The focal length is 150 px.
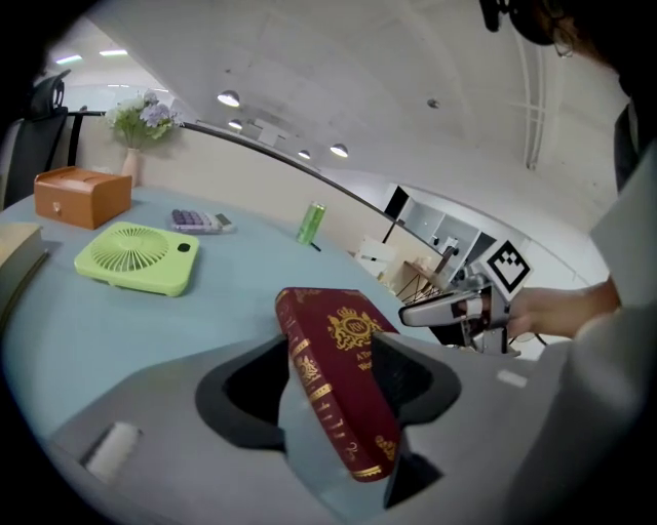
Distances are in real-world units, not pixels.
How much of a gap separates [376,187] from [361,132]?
1776 millimetres

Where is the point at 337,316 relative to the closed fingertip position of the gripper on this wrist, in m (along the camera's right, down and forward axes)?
(0.001, 0.023, 0.087)

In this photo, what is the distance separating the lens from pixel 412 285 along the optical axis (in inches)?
64.90

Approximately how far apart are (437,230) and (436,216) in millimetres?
447

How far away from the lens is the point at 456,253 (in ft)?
12.698

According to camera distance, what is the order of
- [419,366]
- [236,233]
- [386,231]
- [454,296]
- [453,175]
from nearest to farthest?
1. [419,366]
2. [454,296]
3. [236,233]
4. [386,231]
5. [453,175]

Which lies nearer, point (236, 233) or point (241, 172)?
point (236, 233)

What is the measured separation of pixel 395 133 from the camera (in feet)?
11.034

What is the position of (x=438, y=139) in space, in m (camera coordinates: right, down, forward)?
(2.473, -2.721, 2.548)

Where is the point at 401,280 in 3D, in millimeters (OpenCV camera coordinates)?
(833, 252, 1691)

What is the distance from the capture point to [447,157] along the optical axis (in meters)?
2.490

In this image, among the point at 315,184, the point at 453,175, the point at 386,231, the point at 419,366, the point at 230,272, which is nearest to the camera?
the point at 419,366

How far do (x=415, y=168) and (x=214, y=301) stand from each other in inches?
167.08

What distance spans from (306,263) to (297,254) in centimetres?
4.1

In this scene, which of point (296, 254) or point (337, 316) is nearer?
point (337, 316)

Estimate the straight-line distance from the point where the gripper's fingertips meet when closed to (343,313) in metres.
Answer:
0.102

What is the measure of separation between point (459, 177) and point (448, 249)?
150.7 cm

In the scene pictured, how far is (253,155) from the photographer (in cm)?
48.3

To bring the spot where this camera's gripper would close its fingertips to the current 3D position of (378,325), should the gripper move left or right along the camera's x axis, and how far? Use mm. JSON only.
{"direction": "right", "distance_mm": 65}

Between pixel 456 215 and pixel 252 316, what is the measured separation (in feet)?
18.587

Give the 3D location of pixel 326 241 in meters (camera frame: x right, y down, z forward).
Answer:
(-0.015, -0.080, 0.702)

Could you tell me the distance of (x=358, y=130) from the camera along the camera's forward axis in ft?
12.603

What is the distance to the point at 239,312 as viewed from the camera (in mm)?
185

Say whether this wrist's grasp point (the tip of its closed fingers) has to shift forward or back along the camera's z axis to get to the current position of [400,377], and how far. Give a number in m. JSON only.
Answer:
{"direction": "back", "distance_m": 0.054}

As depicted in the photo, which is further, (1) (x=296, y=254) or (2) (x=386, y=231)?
(2) (x=386, y=231)

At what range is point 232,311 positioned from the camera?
17.9cm

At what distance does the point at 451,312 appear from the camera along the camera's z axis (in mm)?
159
